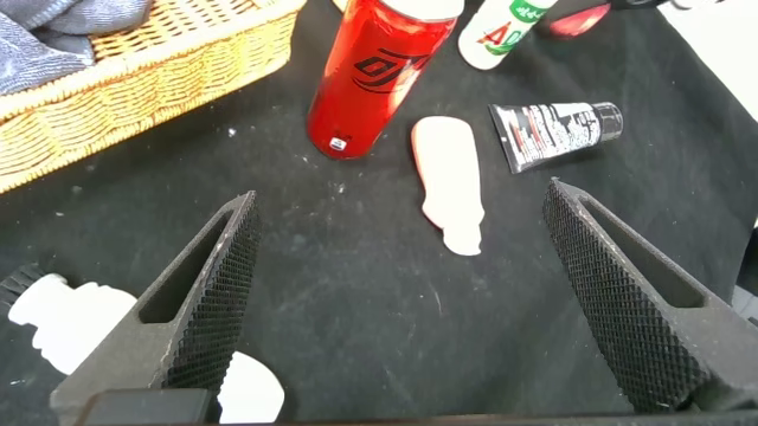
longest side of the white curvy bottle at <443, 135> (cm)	11.6
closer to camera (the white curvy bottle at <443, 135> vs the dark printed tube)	white curvy bottle
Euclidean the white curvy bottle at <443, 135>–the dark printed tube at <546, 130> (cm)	12.8
